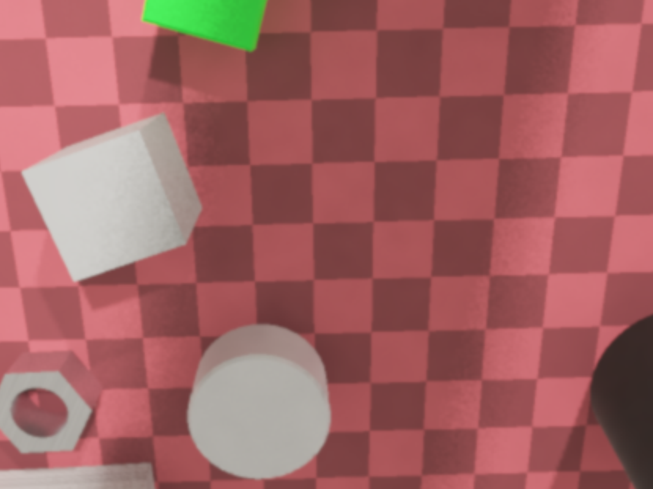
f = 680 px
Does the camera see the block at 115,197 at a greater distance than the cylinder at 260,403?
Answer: nope
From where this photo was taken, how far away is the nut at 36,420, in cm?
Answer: I'd estimate 24.6 centimeters.
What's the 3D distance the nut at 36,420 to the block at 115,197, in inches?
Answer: Looks like 4.3 inches.
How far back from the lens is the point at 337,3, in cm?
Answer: Looks like 21.7 centimeters.
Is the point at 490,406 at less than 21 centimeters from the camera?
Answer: nope
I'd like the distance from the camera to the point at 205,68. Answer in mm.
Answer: It's roughly 220 millimeters from the lens.
